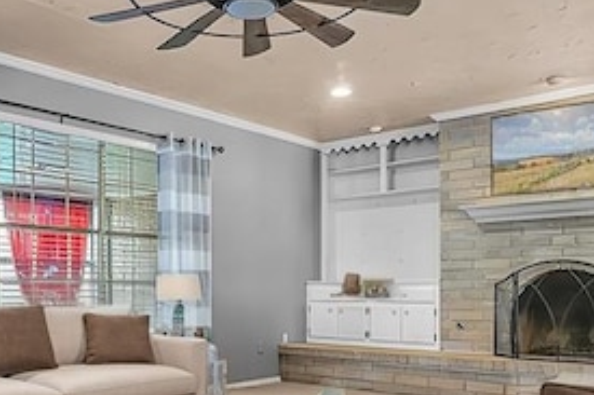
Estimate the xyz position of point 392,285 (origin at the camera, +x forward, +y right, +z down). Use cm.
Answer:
(667, 89, 87)

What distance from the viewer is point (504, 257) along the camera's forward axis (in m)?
5.97

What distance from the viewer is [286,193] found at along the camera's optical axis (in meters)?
6.92

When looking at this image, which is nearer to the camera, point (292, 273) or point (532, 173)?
point (532, 173)

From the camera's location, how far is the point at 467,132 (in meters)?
6.20

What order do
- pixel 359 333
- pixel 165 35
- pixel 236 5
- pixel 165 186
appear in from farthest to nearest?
1. pixel 359 333
2. pixel 165 186
3. pixel 165 35
4. pixel 236 5

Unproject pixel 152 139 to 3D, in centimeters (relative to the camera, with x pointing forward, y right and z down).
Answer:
(554, -118, -46)

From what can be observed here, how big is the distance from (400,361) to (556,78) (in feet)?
8.31

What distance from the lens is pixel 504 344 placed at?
5838mm

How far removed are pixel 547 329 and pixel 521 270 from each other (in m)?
0.51

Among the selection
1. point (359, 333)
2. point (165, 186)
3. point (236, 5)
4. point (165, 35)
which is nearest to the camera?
point (236, 5)

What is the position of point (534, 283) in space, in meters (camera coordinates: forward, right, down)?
(5.82, 1.91, 0.73)

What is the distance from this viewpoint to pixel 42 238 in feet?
15.5

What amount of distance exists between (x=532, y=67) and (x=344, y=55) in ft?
4.43

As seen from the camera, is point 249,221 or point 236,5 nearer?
point 236,5

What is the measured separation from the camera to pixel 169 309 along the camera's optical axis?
5.44 metres

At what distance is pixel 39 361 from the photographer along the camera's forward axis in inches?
146

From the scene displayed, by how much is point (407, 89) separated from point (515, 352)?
7.57ft

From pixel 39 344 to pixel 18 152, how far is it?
1535 millimetres

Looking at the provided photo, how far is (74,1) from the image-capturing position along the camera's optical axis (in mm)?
3681

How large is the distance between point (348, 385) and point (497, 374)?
1.35m

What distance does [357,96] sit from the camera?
5.70m

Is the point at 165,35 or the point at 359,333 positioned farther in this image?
the point at 359,333
